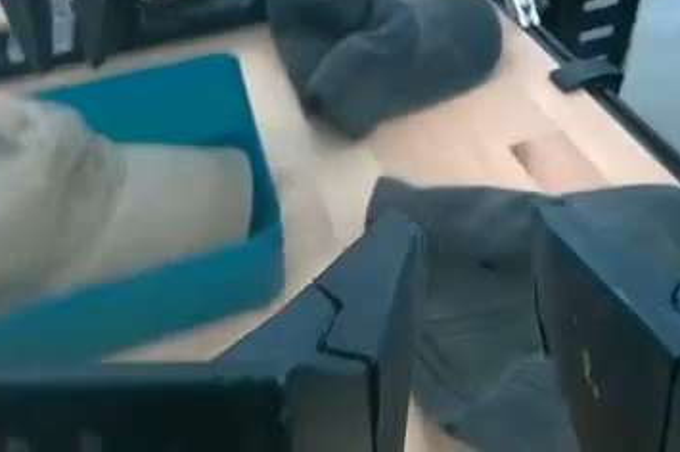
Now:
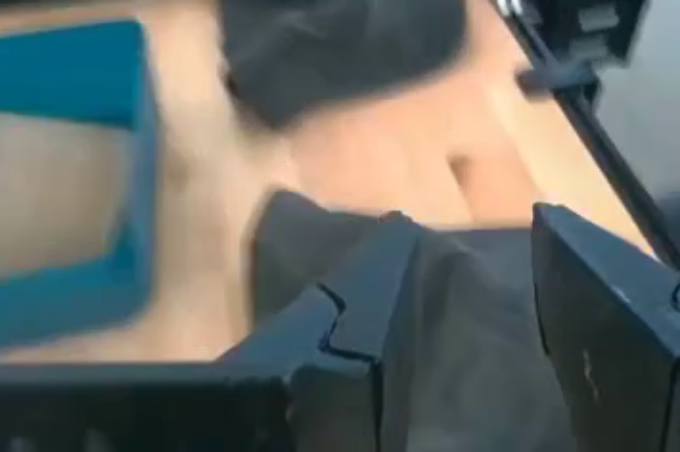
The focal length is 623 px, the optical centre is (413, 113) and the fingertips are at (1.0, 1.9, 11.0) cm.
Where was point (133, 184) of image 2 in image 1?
[254, 190]
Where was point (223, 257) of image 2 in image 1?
[334, 242]
